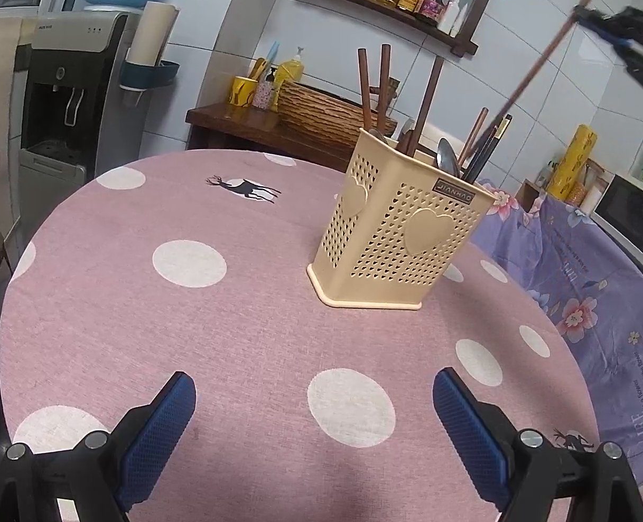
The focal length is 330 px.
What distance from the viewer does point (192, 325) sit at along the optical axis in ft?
0.730

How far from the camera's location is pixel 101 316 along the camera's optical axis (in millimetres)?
192

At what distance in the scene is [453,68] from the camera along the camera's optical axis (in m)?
1.053

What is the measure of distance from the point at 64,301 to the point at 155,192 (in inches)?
8.11

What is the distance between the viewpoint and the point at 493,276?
55.8cm

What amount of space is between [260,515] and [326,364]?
0.130m

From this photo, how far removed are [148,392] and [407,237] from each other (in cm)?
23.5

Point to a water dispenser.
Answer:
(67, 104)

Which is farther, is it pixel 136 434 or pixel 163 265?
pixel 163 265

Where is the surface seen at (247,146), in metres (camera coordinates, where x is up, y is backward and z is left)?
(0.331, -0.877, 0.212)

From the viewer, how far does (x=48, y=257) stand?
208 millimetres

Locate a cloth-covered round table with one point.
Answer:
(260,310)

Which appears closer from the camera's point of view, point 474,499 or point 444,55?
point 474,499

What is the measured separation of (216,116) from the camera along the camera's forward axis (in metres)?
0.799

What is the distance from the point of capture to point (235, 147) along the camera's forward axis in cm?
87.5

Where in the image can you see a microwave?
(640,217)

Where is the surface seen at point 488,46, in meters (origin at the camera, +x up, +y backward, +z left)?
(0.887, -0.976, -0.680)

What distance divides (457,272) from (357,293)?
10.60 inches

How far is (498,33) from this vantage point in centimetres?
93.5

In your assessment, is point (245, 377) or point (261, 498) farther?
point (245, 377)
